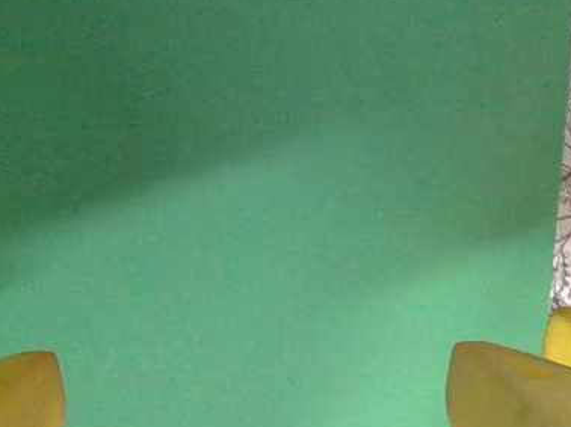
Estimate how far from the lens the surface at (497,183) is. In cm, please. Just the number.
17.2
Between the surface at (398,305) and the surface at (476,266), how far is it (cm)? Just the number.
2.9
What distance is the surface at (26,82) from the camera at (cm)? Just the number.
10.3
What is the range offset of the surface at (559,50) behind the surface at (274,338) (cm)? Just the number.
2.9
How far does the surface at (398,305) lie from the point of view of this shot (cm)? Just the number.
16.3
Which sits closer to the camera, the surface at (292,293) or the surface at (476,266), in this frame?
surface at (292,293)
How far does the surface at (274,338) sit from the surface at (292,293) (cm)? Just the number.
1.2
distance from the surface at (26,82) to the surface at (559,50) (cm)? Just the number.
14.8
